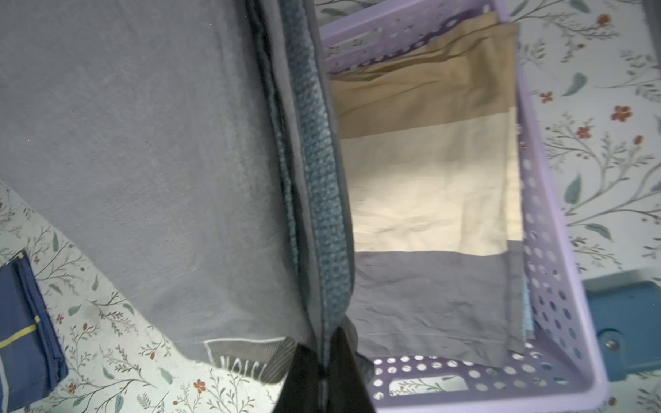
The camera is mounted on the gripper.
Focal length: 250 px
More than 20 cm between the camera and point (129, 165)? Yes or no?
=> no
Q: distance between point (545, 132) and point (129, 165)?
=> about 37.4 cm
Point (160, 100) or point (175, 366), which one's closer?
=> point (160, 100)
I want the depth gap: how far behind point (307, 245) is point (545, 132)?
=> about 19.3 cm
